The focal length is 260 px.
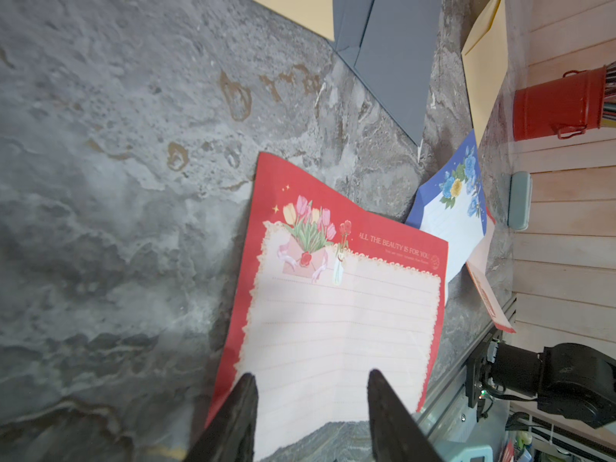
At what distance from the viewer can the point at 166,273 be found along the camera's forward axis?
3.48 inches

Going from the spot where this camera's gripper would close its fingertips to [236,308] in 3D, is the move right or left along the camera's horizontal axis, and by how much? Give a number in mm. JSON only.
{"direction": "left", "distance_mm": 31}

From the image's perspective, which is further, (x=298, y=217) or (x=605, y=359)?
(x=605, y=359)

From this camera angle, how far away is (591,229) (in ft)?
1.795

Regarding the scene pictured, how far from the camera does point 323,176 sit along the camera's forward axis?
138 mm

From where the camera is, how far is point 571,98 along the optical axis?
1.381 ft

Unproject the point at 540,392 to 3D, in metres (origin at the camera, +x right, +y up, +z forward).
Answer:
(0.316, -0.205, 0.339)

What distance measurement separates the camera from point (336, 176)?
14.5cm

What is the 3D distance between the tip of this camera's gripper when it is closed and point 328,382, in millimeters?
61

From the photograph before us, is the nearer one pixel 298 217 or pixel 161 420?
pixel 161 420

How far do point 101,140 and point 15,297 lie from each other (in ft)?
0.141

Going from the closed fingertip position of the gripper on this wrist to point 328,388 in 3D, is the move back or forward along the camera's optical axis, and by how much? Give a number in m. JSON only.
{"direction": "forward", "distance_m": 0.054}

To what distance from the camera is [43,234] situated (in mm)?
68

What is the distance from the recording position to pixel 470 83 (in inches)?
11.52

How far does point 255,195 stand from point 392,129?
123mm

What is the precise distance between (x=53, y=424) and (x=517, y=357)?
50.8 centimetres

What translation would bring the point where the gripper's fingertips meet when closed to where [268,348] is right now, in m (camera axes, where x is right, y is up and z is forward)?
(-0.020, 0.003, 0.022)

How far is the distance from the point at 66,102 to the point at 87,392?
2.98 inches

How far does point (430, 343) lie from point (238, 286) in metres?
0.181

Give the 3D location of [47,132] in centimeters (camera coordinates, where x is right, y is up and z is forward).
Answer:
(-6.6, 2.4, 6.8)

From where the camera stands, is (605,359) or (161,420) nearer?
(161,420)

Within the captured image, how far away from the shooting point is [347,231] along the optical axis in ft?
0.488

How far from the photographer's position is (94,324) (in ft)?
0.249

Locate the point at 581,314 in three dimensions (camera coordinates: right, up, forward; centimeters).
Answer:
(61.4, -17.5, 56.2)

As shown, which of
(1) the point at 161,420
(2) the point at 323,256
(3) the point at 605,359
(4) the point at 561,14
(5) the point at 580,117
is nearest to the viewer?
(1) the point at 161,420

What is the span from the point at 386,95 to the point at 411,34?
0.059m

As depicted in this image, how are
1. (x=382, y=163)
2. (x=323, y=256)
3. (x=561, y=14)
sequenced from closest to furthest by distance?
(x=323, y=256) < (x=382, y=163) < (x=561, y=14)
